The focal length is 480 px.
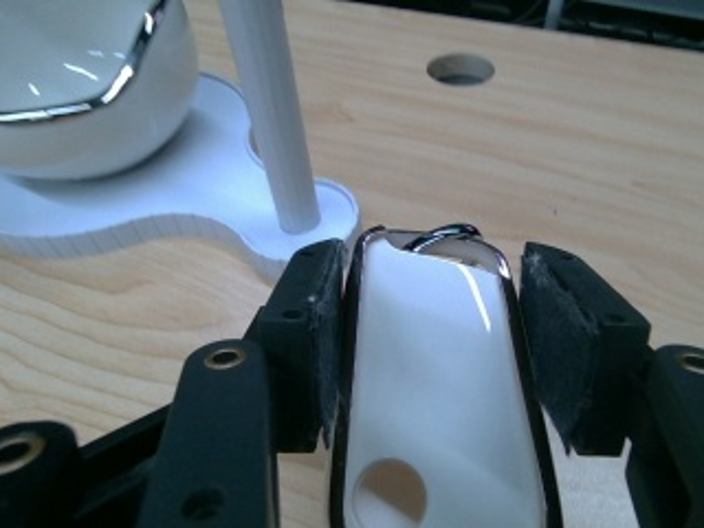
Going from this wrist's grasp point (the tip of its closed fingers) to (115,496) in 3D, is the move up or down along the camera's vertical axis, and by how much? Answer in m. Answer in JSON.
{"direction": "down", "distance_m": 0.023}

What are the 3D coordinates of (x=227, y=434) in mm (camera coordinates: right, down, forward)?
(-14, 20, 56)

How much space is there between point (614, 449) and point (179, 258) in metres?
0.217

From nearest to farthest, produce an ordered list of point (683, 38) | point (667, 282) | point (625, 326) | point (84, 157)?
point (625, 326)
point (667, 282)
point (84, 157)
point (683, 38)

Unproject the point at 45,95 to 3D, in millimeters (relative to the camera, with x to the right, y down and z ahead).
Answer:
(-171, -94, 282)

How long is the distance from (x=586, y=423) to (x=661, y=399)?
0.015 meters

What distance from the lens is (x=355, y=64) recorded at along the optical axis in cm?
36.2

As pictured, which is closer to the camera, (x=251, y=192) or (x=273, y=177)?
(x=273, y=177)

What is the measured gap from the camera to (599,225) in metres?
0.232

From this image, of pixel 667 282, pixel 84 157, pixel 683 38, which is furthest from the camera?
pixel 683 38

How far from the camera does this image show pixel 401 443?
0.073 meters

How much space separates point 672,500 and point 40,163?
0.876 ft

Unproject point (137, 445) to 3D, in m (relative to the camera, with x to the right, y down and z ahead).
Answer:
(-0.030, 0.025, 0.069)

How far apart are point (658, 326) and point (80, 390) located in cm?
24.1

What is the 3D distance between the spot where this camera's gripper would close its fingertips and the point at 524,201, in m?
0.162

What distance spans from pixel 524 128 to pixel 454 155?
2.08 inches

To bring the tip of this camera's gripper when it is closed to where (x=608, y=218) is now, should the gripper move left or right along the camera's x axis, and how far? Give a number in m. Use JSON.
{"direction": "right", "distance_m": 0.113}

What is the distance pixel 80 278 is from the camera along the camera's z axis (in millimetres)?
244

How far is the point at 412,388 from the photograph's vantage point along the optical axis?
7.7 centimetres

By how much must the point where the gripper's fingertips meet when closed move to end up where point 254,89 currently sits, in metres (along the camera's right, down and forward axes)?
(-0.055, -0.072, 0.071)

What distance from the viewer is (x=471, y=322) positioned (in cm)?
8.2

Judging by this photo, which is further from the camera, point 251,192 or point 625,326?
point 251,192

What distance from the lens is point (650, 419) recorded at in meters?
0.065

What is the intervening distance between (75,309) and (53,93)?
0.136 metres

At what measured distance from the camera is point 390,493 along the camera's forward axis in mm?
72

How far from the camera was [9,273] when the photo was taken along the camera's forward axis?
0.822 ft

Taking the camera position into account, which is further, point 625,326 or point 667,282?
point 667,282
